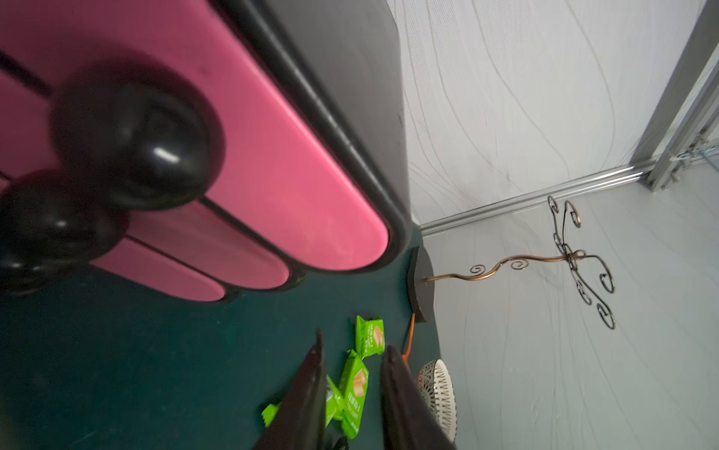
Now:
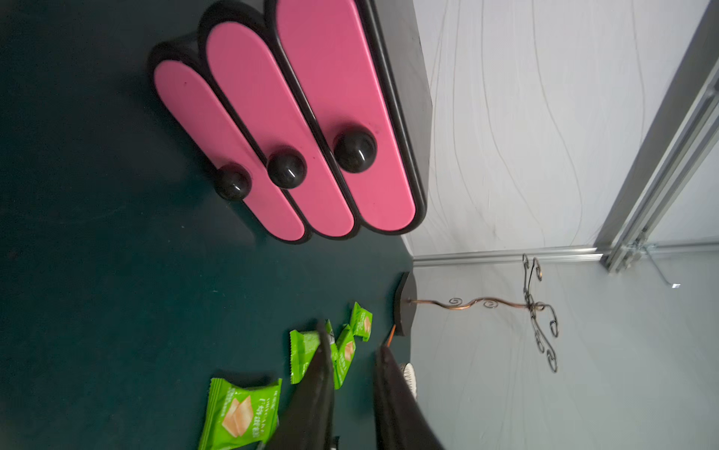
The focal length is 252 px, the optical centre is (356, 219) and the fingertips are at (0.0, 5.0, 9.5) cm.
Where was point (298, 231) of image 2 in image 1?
[217, 293]
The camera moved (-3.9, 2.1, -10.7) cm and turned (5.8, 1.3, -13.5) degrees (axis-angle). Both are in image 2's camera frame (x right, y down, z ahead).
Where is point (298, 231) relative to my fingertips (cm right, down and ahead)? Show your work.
Match in image 1: (217, 293)
Lens distortion: small
Corrected for the turn = (217, 293) rotated by (-5.8, -1.3, 13.5) degrees = (188, 285)
Disparity in x = 188 - 298 = -110 px
Pixels from centre = 188 - 356 = -168 px
Depth = (focal length * move right - pixels from centre * move ahead) / disparity = (252 * (-3.9) - (-168) * (-10.7)) / (-110) = (-982.8 - 1797.6) / (-110) = -2780.4 / (-110) = 25.3 cm
Right of the camera = (x - centre x) * depth / focal length = (298 - 356) * 25.3 / 252 = -5.8 cm
Down from the camera = (y - centre y) * depth / focal length = (231 - 219) * 25.3 / 252 = 1.2 cm
Offset = (right, down, depth) - fingertips = (-5.8, 1.2, 25.3) - (0.0, 5.0, 9.5) = (-5.8, -3.8, 15.8) cm
Between the fingers? no
